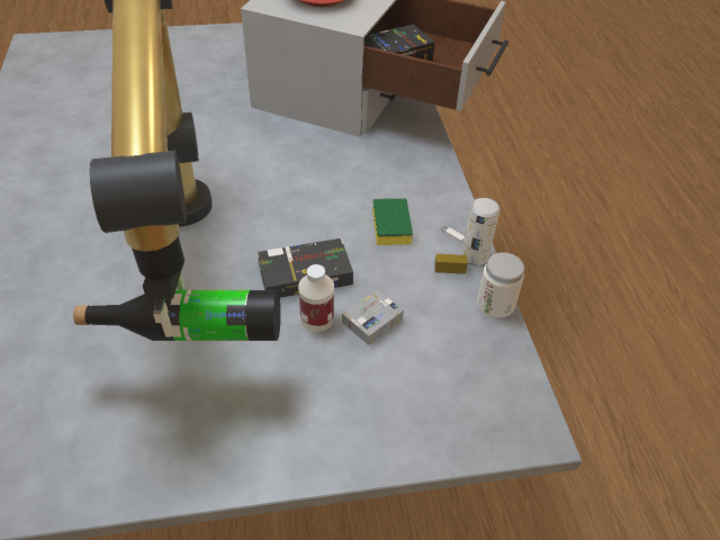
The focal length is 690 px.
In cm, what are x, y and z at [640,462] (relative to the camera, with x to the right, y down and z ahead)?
(83.3, 57.3, 205.8)

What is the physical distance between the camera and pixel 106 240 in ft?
4.49

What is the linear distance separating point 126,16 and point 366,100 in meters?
0.65

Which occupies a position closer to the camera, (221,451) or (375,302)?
(221,451)

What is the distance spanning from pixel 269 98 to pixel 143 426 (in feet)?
2.88

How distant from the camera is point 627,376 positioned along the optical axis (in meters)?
2.27

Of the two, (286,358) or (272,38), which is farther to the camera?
(272,38)

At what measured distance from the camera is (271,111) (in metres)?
1.68

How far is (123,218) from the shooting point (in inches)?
33.27

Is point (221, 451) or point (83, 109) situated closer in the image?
point (221, 451)

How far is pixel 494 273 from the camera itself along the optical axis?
1.19 metres

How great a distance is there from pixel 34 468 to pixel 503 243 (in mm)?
1997

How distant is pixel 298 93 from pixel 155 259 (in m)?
0.81

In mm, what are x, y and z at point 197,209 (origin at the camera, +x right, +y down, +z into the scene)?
(-325, -120, 1387)

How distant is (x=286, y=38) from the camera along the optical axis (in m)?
1.52

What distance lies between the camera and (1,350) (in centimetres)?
117.8

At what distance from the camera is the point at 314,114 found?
5.356 feet
